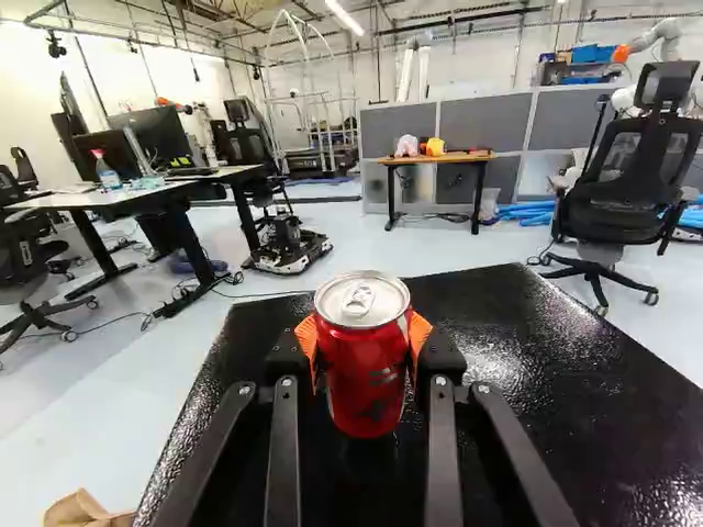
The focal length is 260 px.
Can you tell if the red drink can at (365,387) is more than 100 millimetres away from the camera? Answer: yes
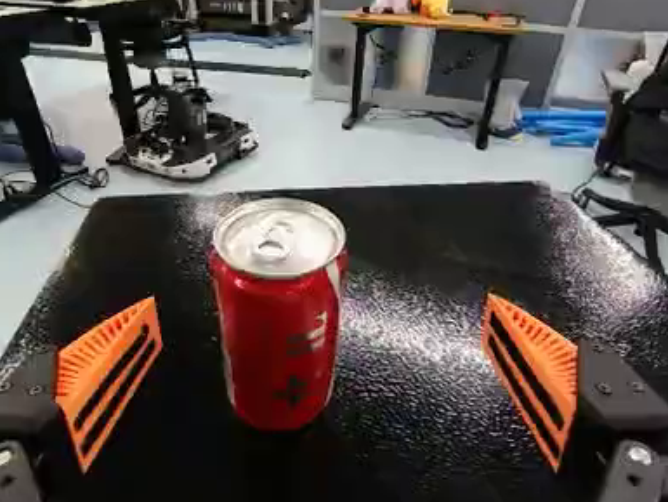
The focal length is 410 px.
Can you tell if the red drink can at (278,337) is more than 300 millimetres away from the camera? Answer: no
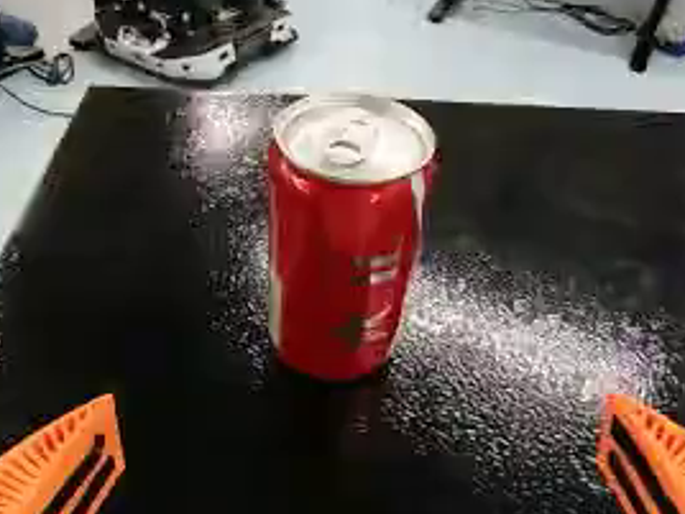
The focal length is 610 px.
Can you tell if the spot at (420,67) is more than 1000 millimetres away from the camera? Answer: yes
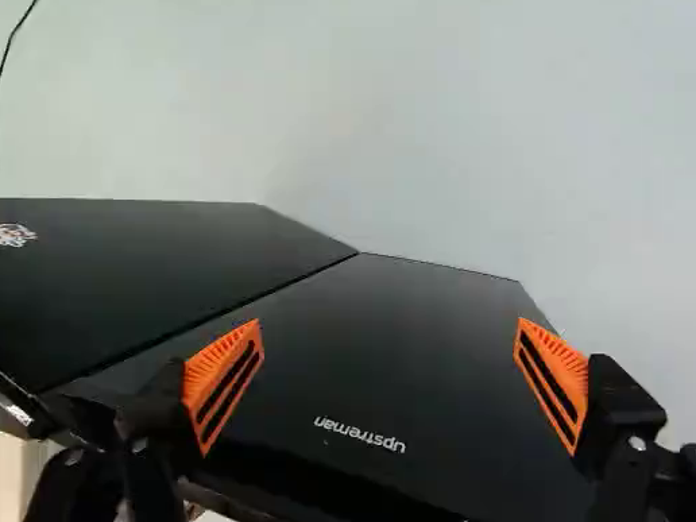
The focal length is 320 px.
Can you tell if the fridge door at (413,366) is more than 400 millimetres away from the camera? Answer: no
